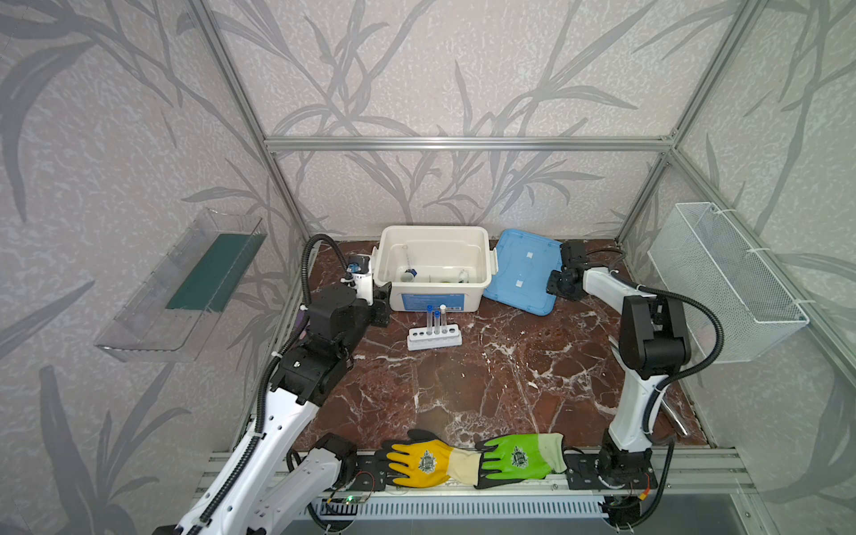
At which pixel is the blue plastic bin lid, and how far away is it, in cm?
(526, 261), 117.7 cm
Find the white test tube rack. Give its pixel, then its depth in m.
(418, 339), 0.946 m
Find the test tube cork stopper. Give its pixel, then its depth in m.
(442, 307), 0.862 m
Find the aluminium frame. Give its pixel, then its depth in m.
(720, 470), 0.775 m
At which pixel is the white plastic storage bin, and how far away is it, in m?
(420, 268), 1.138 m
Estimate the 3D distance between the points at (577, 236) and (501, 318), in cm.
51.8
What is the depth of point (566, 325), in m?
1.02
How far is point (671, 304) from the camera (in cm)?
56.1
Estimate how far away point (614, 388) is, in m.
0.89
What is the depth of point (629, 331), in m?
0.57
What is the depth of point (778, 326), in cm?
60.4
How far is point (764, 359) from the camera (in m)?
0.71
